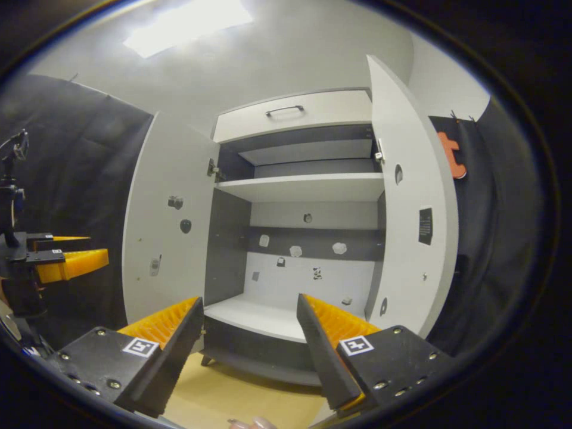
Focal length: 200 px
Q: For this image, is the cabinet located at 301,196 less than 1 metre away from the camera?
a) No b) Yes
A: b)
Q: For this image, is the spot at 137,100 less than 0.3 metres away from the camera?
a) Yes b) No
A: b)
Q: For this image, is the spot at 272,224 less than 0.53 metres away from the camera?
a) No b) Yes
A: a)
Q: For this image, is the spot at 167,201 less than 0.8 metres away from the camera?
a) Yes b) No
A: a)
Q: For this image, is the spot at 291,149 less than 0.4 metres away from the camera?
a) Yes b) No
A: b)
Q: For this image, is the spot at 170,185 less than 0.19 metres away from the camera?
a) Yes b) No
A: b)
